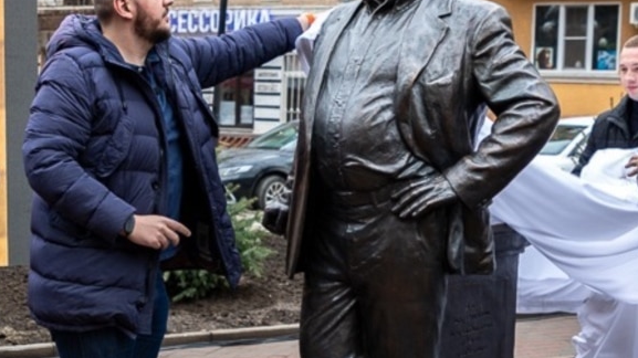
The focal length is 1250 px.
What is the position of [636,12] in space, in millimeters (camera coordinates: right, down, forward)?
(6802, -3582, 27907)

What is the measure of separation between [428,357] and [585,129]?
12929 mm

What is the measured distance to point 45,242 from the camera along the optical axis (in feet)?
13.0

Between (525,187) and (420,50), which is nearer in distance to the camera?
(420,50)

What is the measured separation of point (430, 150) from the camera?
12.8ft

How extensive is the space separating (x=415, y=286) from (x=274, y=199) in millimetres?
642

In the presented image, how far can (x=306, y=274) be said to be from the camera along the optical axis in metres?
4.16

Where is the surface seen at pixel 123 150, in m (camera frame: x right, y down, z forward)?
(-0.63, -0.09, 3.97)

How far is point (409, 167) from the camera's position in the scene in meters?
3.89

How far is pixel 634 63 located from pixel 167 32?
2523 millimetres

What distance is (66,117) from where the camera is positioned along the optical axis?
387 cm

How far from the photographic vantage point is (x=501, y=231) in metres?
4.89

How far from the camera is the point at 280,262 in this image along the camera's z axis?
1105cm

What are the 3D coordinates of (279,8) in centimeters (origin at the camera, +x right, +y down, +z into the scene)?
(-98, -415, 3056)

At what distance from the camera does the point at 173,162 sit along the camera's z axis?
13.7 feet

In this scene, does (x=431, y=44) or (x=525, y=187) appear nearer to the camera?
(x=431, y=44)

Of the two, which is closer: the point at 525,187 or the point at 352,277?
the point at 352,277

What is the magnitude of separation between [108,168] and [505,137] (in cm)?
124

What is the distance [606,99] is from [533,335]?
2007 cm

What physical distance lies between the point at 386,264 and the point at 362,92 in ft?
1.78

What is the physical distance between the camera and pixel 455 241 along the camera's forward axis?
393cm
